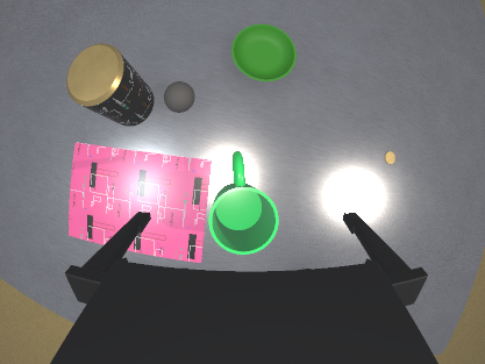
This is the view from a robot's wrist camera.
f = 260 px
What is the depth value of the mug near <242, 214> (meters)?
about 0.33 m

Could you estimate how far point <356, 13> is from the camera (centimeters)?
about 33 cm

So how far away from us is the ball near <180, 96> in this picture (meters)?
about 0.28 m

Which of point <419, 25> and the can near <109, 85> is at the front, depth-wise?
the can near <109, 85>

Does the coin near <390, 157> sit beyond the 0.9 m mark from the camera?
no

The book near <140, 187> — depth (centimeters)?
about 31 cm

